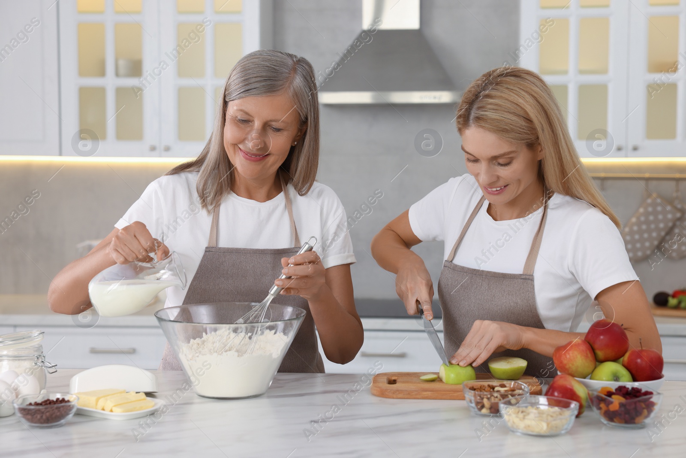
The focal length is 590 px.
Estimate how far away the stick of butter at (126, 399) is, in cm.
105.2
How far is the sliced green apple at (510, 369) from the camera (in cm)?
121.1
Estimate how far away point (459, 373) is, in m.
1.186
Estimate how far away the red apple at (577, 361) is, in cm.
109.5
